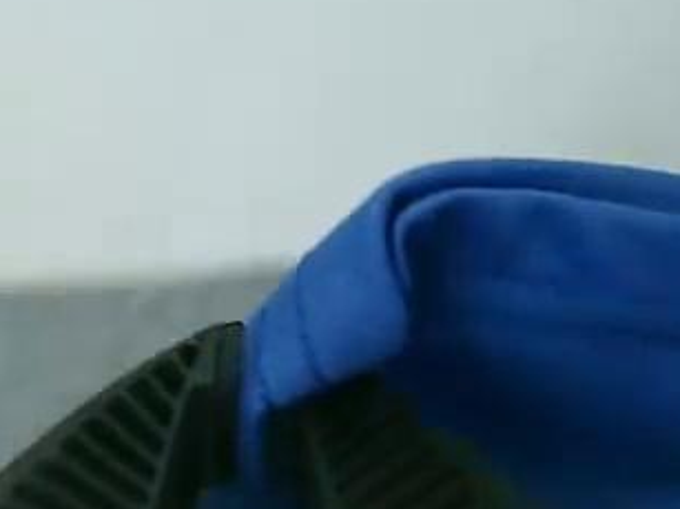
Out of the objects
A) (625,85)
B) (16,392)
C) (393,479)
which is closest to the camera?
(393,479)

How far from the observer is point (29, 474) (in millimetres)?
101

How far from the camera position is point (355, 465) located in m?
0.107

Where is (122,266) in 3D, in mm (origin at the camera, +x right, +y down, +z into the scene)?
(-128, 7, 586)

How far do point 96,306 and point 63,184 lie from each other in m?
0.076

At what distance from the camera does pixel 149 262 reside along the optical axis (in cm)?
58.1

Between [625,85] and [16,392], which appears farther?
[16,392]

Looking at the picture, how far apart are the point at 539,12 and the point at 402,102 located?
3.18 inches

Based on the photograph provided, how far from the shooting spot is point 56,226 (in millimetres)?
567

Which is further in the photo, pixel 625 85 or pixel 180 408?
pixel 625 85

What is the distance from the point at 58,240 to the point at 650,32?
0.339m

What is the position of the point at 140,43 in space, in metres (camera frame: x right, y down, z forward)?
(-0.098, -0.104, 0.483)

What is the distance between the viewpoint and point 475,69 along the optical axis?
0.480m

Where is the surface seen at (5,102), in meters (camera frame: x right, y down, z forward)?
(-0.174, -0.079, 0.513)

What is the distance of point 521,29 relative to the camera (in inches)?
18.24

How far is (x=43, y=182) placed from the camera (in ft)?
1.796

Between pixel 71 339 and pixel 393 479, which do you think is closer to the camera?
pixel 393 479

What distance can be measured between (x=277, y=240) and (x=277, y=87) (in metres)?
0.103

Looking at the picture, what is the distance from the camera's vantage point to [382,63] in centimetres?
48.1

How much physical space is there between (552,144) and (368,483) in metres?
0.422

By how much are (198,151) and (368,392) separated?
1.374 feet

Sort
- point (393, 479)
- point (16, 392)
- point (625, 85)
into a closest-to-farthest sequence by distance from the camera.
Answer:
point (393, 479)
point (625, 85)
point (16, 392)

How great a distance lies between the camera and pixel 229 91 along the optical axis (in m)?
0.499
